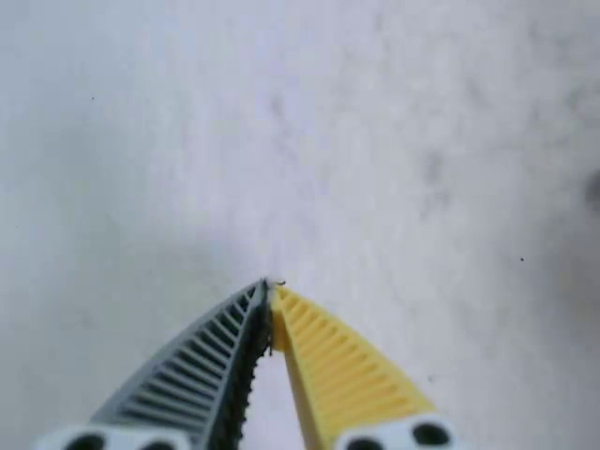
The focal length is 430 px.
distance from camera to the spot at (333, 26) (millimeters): 171
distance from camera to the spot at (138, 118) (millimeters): 175
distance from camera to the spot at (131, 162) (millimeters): 174
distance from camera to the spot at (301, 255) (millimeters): 163
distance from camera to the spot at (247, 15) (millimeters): 175
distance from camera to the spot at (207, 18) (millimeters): 177
